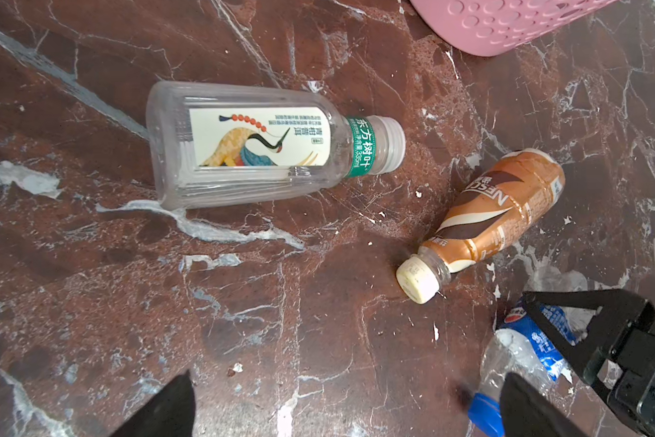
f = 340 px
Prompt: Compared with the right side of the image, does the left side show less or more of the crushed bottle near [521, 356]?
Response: less

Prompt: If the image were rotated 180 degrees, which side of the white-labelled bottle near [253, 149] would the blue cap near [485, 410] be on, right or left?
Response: left

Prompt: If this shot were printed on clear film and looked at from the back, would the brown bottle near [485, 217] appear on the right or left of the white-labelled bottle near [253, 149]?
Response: left

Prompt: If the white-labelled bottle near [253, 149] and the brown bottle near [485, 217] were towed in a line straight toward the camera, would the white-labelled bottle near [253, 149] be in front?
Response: yes

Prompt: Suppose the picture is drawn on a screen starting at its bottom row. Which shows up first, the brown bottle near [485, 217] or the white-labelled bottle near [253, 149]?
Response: the brown bottle

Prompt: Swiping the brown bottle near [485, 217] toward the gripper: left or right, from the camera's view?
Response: left

